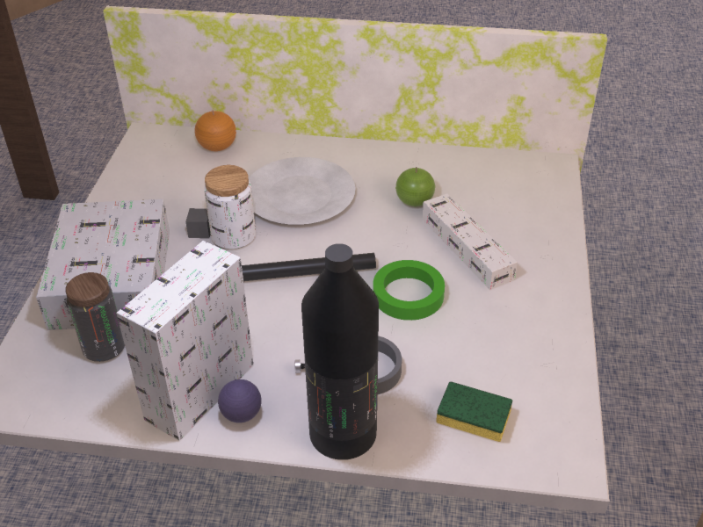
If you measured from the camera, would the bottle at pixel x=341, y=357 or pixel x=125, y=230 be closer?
The bottle at pixel x=341, y=357.
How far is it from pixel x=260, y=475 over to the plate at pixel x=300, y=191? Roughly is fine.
Best guess: 75 cm.
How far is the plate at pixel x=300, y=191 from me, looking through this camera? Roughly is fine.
Around 154 cm.
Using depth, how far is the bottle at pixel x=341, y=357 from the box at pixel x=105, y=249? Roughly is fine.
It's about 50 cm.
